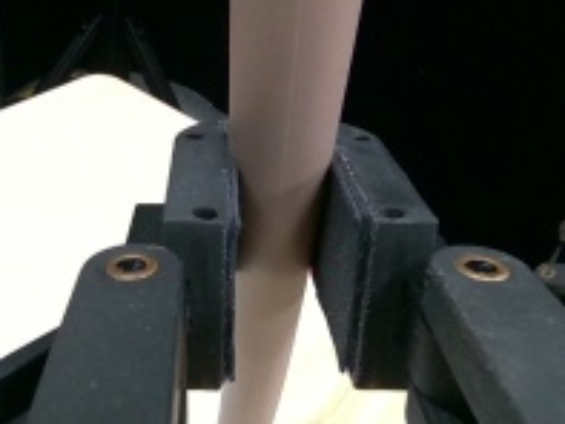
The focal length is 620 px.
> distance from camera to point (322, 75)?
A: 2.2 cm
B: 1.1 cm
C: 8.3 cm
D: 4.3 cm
C
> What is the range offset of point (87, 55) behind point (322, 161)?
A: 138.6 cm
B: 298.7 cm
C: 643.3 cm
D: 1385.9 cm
A
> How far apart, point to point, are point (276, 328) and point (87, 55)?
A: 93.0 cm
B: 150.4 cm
B
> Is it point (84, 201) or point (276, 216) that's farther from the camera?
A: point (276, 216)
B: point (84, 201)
B
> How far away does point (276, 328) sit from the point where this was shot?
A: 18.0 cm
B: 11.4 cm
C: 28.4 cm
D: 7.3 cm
B
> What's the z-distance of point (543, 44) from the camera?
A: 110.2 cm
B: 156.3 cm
A
